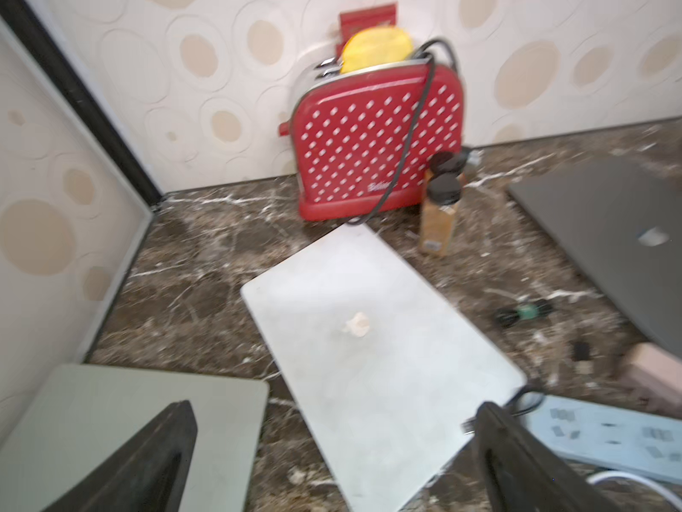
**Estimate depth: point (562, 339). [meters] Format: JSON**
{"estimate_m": 0.338}

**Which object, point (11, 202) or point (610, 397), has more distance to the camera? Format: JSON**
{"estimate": "point (11, 202)"}

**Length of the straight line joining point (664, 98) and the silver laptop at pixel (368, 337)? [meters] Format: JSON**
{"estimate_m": 0.727}

